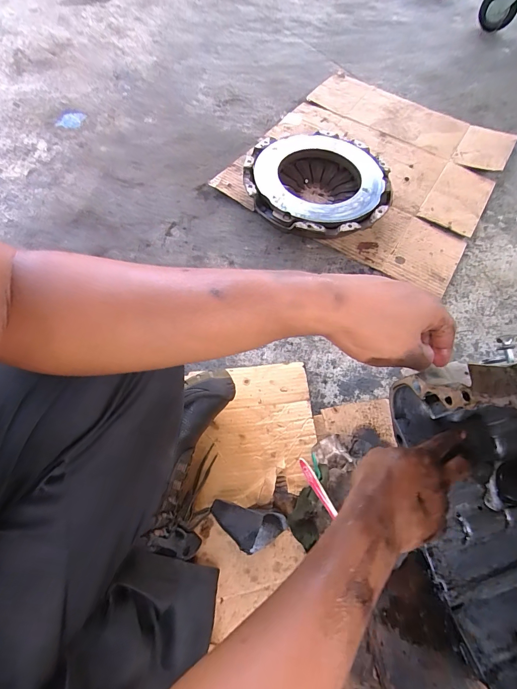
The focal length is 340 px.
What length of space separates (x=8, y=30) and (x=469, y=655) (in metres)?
1.756

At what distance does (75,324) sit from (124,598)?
28.4 centimetres

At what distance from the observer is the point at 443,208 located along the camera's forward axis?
0.709m

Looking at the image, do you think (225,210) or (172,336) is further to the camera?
(225,210)

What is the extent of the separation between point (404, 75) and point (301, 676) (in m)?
1.349

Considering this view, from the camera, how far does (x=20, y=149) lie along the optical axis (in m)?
0.785

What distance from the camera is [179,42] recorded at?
1067 mm

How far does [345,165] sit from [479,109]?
0.543m

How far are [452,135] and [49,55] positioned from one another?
117.2 centimetres

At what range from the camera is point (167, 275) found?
0.250 meters

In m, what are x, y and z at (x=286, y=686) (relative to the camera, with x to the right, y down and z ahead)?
(0.017, 0.195, 0.201)

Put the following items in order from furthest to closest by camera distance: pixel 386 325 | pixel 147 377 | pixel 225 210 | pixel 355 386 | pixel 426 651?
pixel 225 210 > pixel 355 386 > pixel 426 651 > pixel 147 377 > pixel 386 325

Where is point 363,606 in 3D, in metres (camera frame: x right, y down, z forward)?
(0.074, 0.181, 0.239)

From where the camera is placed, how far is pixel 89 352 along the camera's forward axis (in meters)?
0.245

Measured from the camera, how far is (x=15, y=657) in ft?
1.028

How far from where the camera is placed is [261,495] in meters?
0.442

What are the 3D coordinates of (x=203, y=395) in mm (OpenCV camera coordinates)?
(-68, 62, 429)

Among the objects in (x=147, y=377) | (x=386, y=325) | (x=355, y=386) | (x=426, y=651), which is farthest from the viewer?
(x=355, y=386)

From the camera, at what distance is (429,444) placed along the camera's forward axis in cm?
35.6

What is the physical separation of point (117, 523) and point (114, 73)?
114.7 cm

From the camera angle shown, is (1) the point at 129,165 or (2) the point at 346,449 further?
(1) the point at 129,165

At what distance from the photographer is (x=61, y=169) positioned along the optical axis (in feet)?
2.488
